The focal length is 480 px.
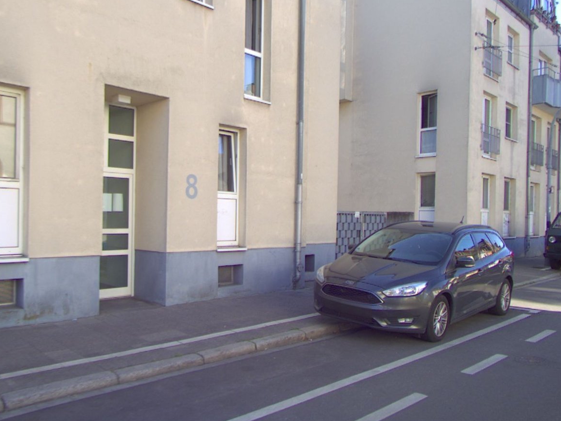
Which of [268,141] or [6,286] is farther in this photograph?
[268,141]

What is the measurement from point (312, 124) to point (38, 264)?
23.4ft

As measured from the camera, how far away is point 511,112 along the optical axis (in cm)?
1998

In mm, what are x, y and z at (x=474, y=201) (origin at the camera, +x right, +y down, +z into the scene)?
(6250, -266, 16744)

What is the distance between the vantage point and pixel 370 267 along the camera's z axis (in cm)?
663

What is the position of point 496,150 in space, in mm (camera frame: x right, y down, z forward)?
(7570, -2048, 18415)

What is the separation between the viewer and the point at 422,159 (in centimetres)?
1752

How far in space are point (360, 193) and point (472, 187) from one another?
4032mm

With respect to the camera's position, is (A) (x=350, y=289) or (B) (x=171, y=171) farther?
(B) (x=171, y=171)

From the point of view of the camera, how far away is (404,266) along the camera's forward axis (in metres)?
6.81

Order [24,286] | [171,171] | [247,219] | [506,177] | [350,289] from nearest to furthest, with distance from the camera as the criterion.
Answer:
1. [24,286]
2. [350,289]
3. [171,171]
4. [247,219]
5. [506,177]

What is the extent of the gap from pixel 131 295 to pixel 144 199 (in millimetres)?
1633

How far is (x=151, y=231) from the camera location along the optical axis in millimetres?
7900

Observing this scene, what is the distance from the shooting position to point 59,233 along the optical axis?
6.22 metres

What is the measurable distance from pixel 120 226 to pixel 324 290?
12.0 ft

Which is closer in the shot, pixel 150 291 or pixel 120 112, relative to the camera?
pixel 150 291

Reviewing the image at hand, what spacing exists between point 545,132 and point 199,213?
754 inches

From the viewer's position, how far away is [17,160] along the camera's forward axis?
599cm

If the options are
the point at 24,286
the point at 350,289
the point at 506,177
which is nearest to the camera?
the point at 24,286

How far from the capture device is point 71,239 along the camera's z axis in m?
6.33

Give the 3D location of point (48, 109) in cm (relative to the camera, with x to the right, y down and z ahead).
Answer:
(-311, -132, 608)

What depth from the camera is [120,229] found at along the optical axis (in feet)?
26.3

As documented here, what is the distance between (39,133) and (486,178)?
15811 mm
